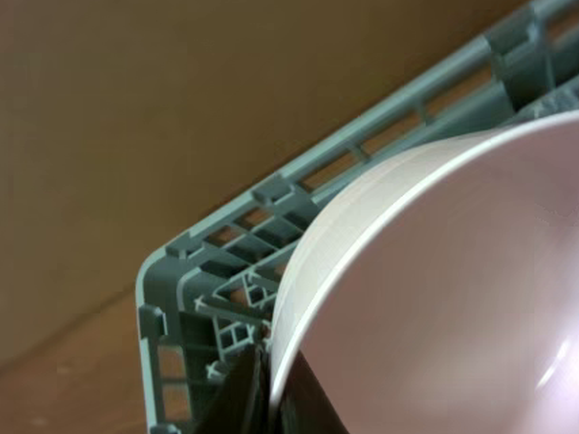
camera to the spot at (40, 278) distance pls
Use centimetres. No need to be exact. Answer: approximately 46 cm
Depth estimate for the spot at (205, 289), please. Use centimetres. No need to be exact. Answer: approximately 42 cm
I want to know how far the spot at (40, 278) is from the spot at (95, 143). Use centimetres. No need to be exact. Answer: approximately 21 cm
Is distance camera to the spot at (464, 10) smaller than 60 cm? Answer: yes
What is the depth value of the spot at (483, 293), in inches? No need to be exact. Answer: approximately 5 in
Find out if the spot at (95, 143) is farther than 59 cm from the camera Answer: no
